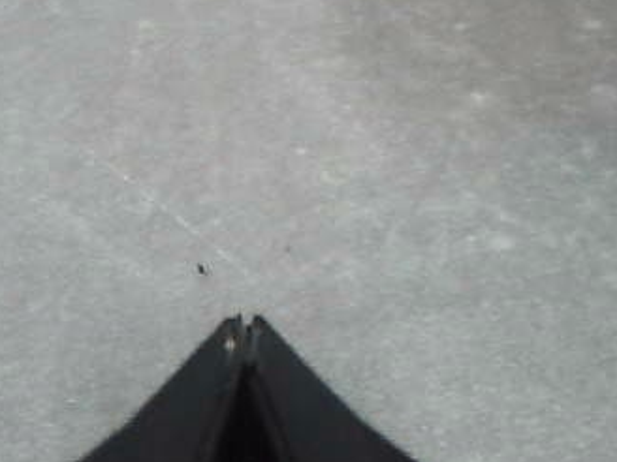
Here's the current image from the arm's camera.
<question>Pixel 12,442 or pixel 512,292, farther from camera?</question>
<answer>Pixel 512,292.</answer>
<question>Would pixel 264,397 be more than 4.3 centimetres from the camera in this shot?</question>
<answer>Yes.</answer>
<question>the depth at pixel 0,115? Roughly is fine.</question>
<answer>34 centimetres.</answer>
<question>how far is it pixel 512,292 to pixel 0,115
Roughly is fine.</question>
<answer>21 centimetres.</answer>
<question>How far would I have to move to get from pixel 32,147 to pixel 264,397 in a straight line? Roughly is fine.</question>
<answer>25 centimetres.</answer>
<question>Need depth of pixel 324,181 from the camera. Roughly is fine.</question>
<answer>30 centimetres.</answer>
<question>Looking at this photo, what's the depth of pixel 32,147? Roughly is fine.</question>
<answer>32 centimetres.</answer>
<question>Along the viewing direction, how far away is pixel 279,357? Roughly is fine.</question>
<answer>12 centimetres.</answer>
